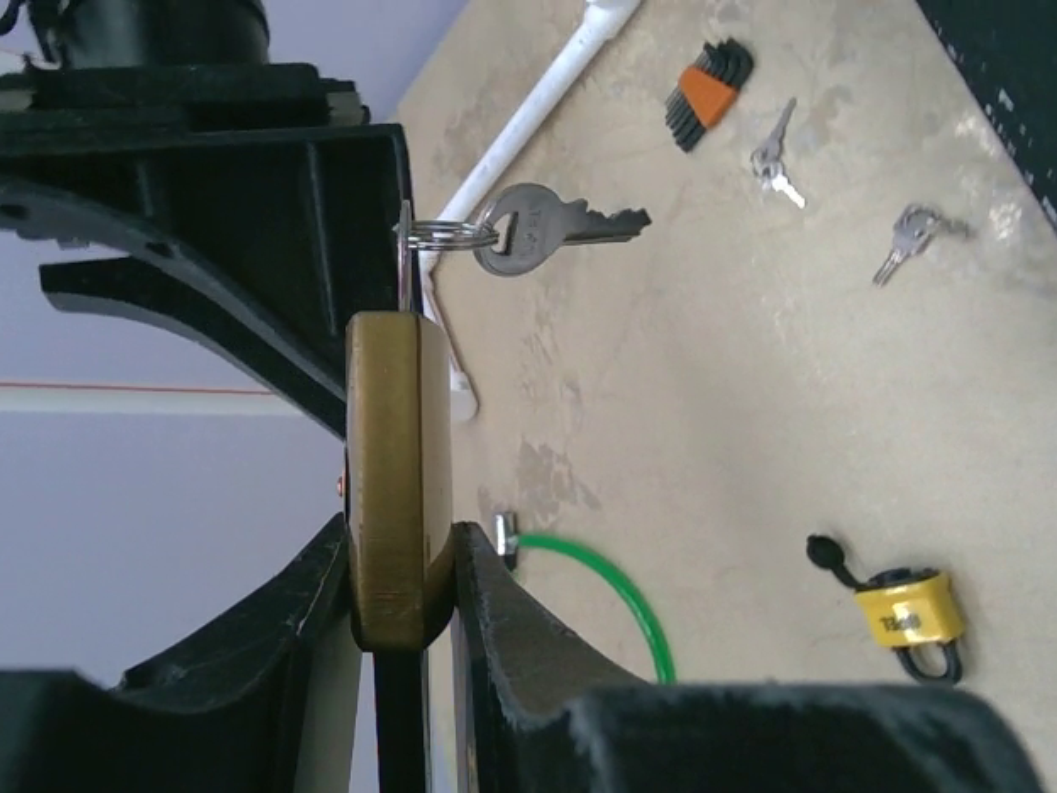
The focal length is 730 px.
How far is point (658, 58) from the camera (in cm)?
59.0
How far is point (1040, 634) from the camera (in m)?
0.382
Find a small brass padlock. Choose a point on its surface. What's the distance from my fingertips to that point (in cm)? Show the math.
Where the fingertips would meet: pixel (409, 533), depth ~ 14.8 cm
Small brass padlock: pixel (903, 597), depth ~ 40.9 cm
Ahead = object depth - fingertip depth = 40.9 - 14.8 = 26.1 cm
Right of the fingertips ~ 26.6 cm
Down from the fingertips ~ 8.0 cm
Straight-line distance = sqrt(ahead**2 + right**2 + down**2) = sqrt(26.1**2 + 26.6**2 + 8.0**2) = 38.1 cm
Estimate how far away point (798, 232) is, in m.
0.494
